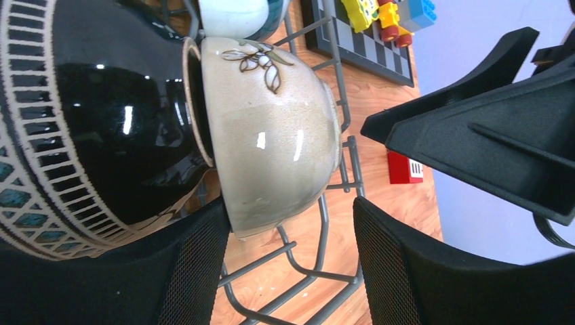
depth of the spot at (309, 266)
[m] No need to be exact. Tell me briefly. Close to 0.29 m.
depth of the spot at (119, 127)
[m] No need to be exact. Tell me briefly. Close to 0.08 m.
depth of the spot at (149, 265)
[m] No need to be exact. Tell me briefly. Close to 0.07 m.
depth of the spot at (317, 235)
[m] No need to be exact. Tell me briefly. Close to 0.31 m.
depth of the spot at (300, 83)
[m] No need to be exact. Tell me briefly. Close to 0.13 m.
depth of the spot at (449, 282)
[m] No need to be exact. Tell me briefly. Close to 0.06 m.
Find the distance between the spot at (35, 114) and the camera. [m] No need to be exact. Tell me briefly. 0.07 m from the camera.
